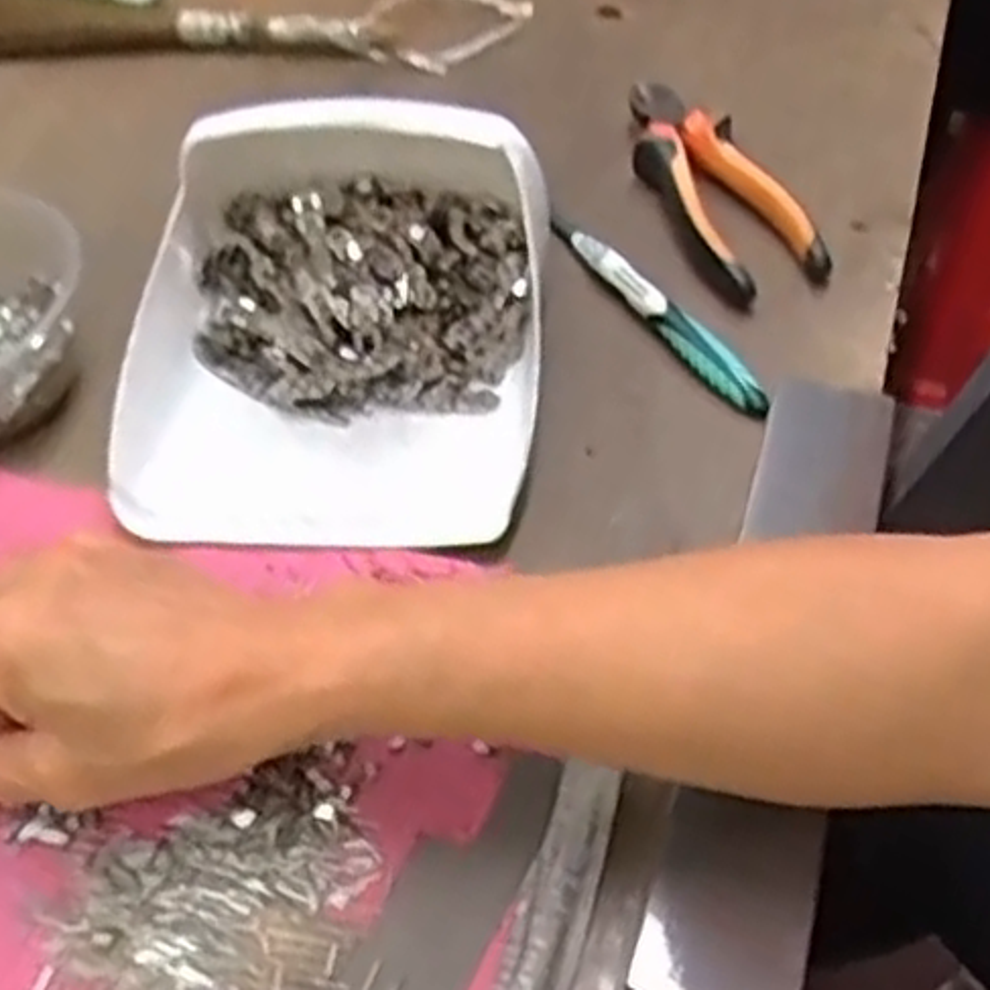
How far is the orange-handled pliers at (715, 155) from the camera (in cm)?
60.1
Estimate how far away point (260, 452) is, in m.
0.443
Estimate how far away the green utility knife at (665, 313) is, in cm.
55.1
